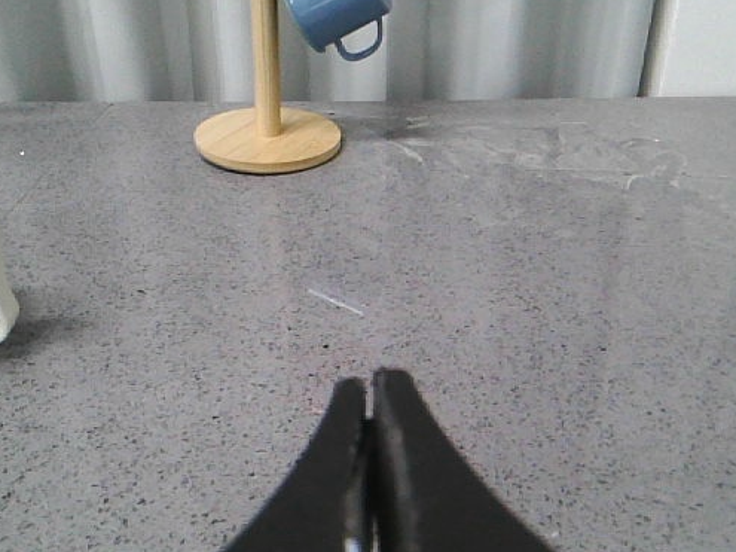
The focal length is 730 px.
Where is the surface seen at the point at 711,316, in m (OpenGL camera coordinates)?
(0.191, -0.022, -0.407)

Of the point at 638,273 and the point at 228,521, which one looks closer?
the point at 228,521

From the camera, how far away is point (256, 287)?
0.433 m

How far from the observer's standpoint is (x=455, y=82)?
754 millimetres

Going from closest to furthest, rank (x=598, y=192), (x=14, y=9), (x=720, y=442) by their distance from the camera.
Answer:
1. (x=720, y=442)
2. (x=598, y=192)
3. (x=14, y=9)

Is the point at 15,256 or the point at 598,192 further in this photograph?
the point at 598,192

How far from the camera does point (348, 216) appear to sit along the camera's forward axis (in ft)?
1.682

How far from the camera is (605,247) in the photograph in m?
0.474

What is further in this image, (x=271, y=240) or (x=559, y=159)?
(x=559, y=159)

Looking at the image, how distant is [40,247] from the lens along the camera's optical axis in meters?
0.475

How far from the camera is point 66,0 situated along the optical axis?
2.311 feet

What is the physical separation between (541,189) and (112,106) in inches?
16.84

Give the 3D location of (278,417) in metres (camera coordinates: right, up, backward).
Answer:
(-0.041, -0.065, -0.340)

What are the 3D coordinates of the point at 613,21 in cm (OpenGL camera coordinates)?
(24.6, 25.5, -71.8)

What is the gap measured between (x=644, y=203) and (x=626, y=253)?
8.4cm

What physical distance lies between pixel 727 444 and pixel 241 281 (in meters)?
0.269

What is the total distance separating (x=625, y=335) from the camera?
39.3 cm

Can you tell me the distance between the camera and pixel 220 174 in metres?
0.575

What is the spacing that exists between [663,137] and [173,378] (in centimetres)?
48.7

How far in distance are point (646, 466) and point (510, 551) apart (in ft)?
0.892

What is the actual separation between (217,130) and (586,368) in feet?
1.262

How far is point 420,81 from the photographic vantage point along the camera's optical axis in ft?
2.470

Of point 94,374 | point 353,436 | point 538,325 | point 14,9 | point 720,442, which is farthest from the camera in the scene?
point 14,9
